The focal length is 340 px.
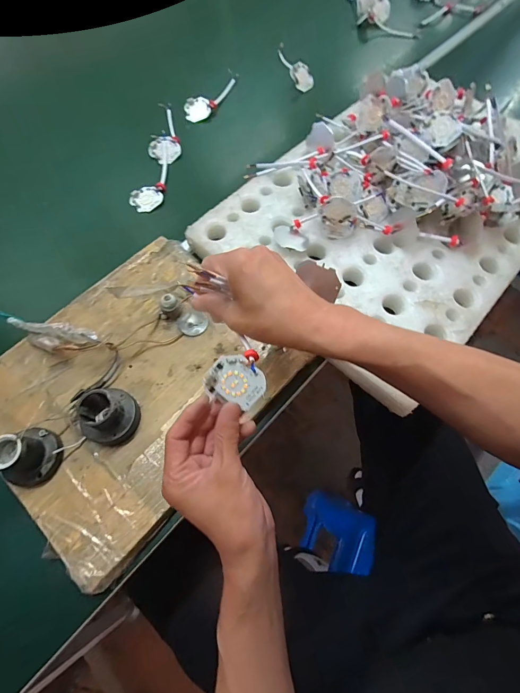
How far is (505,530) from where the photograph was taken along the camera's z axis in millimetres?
465

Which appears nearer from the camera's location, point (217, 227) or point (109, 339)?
point (109, 339)

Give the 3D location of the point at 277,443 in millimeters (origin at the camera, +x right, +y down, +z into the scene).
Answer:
(56, 315, 1113)

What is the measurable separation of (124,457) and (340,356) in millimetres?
255

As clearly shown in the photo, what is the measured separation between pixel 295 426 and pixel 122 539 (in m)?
0.827

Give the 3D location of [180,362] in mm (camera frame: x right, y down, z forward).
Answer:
(-96, 19, 412)

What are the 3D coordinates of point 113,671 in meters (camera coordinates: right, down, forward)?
(-0.343, 0.762, 0.802)

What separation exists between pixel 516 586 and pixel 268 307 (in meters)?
0.456

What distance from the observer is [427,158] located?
1.579ft

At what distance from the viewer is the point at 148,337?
1.391 ft

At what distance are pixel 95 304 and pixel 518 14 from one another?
1210mm

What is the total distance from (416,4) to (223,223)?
93.8 centimetres

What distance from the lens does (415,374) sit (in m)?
0.267

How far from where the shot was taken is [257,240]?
0.473 metres

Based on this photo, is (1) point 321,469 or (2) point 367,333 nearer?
(2) point 367,333

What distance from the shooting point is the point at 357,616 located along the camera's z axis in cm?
43.3

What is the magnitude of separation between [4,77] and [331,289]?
1242 mm

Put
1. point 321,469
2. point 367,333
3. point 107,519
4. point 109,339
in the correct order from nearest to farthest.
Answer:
point 367,333, point 107,519, point 109,339, point 321,469

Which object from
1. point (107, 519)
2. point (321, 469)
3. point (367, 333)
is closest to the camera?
point (367, 333)

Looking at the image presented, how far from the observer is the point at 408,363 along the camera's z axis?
26.5cm

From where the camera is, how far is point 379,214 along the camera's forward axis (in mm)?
479

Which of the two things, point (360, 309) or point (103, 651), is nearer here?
point (360, 309)

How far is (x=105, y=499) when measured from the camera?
349 millimetres
